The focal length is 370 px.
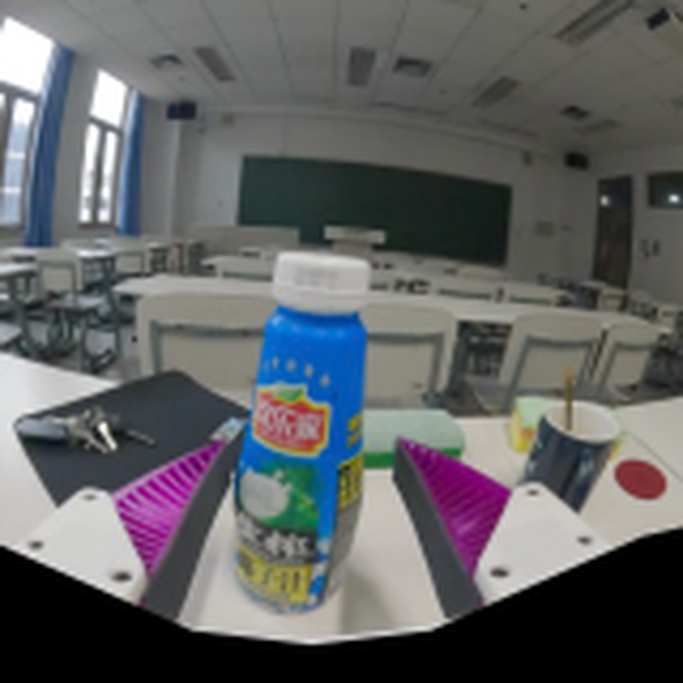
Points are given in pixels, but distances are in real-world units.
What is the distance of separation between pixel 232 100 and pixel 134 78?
1687 millimetres

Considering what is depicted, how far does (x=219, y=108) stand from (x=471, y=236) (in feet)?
16.015

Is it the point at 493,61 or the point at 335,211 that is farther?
the point at 335,211

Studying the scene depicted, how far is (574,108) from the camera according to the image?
3497 mm

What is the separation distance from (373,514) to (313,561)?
12.6 cm

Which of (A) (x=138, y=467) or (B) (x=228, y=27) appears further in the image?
(B) (x=228, y=27)

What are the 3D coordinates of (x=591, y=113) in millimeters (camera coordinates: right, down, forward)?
(3523, -2941, 3438)

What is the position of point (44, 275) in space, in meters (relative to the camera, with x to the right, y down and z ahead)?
(-1.984, -0.396, 1.892)

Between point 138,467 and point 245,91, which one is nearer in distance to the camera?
point 138,467

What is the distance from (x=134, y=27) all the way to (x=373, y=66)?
274.9cm

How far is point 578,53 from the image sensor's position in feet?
7.016

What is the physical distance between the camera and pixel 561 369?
1.228m

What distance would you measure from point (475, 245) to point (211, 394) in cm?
651.2

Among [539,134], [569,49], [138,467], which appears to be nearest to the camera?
[138,467]

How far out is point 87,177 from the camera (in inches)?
150.41

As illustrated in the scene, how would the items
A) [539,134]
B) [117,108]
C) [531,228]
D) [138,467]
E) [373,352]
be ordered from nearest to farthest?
1. [138,467]
2. [373,352]
3. [117,108]
4. [539,134]
5. [531,228]

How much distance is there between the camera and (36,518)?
20.1 centimetres

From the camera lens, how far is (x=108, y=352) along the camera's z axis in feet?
7.824

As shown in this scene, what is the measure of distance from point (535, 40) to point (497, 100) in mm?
1846

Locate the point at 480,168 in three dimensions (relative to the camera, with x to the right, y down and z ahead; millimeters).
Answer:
(2524, -2980, 5788)

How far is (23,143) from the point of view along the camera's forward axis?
2.276 meters

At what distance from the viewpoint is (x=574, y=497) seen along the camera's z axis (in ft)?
0.722

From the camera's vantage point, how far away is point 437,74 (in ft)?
11.534
